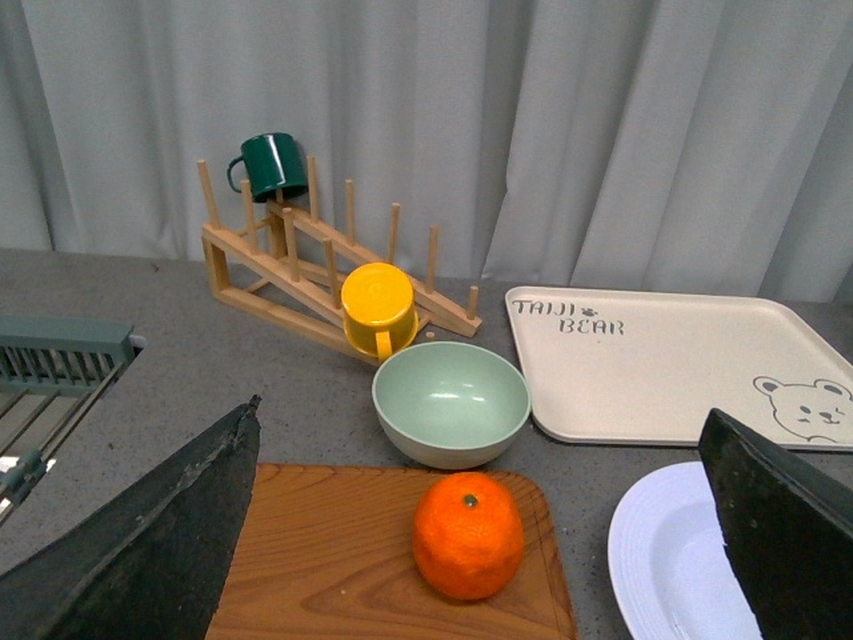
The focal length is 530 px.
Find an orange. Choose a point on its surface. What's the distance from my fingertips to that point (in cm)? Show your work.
Where the fingertips would meet: at (479, 424), depth: about 10.2 cm
Orange: at (467, 535), depth: about 32.1 cm
Ahead = object depth - fingertip depth = 32.1 - 10.2 = 21.9 cm
Right of the fingertips: about 1.5 cm
Down from the fingertips: about 10.7 cm
Distance = sqrt(ahead^2 + right^2 + down^2) = sqrt(21.9^2 + 1.5^2 + 10.7^2) = 24.4 cm
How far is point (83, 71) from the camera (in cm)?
62.0
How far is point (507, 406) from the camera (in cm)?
48.6
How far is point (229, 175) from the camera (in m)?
0.673
